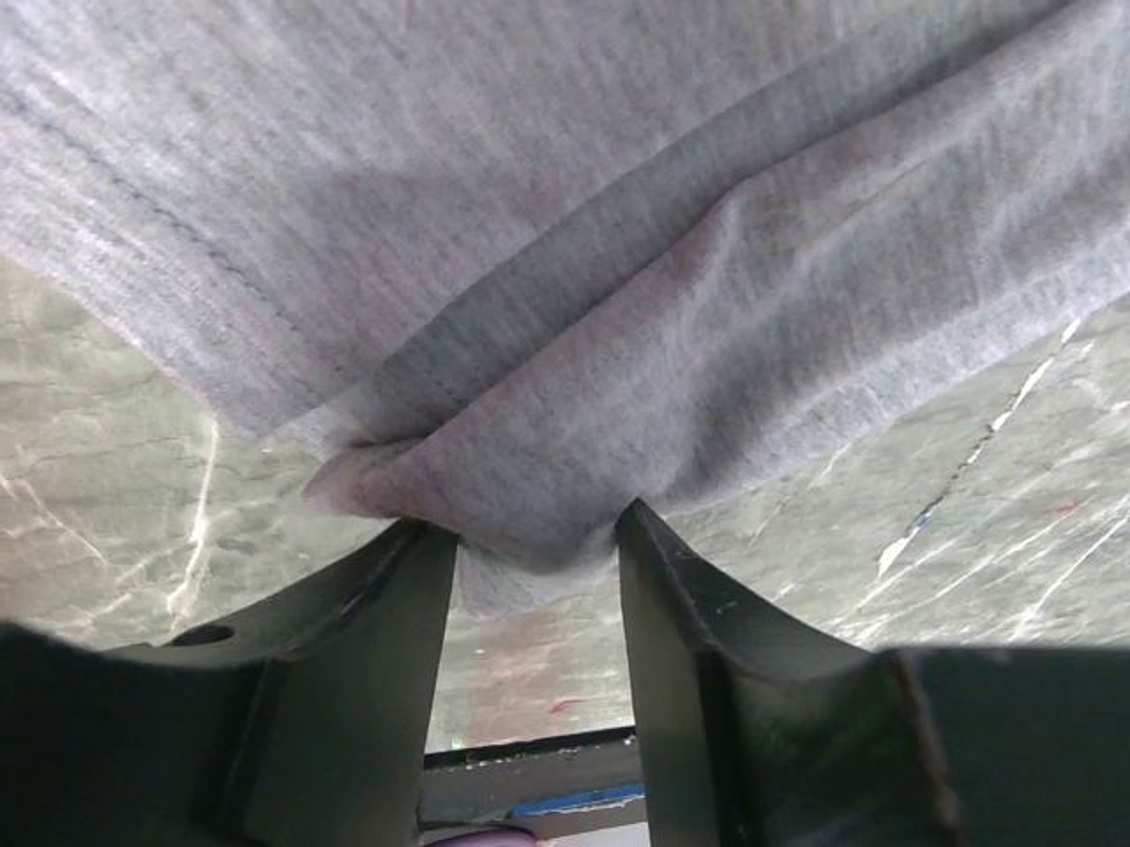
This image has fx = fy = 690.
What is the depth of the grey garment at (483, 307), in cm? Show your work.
Actual span ~ 16.6 cm
Endpoints: (87, 307), (1099, 307)
Span in the image = 1099 - 87 = 1012 px
Depth = focal length * actual span / span in the image = 690 * 16.6 / 1012 = 11.3 cm
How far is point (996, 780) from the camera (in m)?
0.030
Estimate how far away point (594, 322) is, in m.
0.111
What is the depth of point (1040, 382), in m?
0.157
